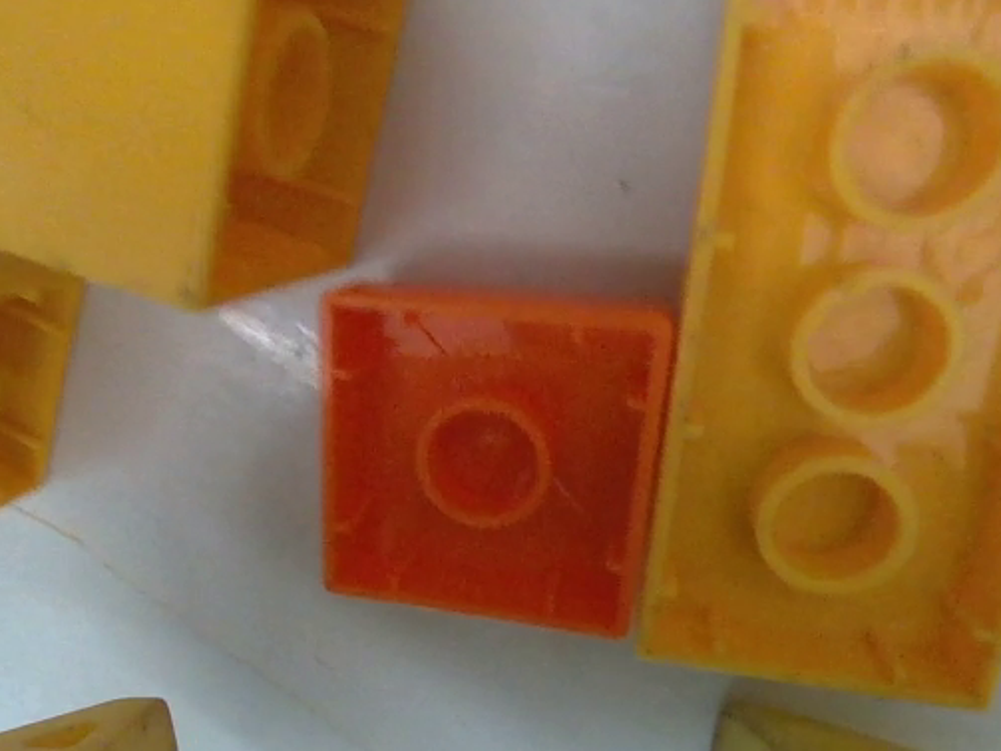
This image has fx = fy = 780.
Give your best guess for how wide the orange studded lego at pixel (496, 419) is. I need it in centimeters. 3.1cm
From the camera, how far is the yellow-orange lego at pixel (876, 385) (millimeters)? Approximately 67mm.
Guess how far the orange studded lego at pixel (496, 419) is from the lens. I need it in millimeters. About 78mm.
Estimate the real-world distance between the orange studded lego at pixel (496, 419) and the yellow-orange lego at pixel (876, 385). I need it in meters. I get 0.034m.
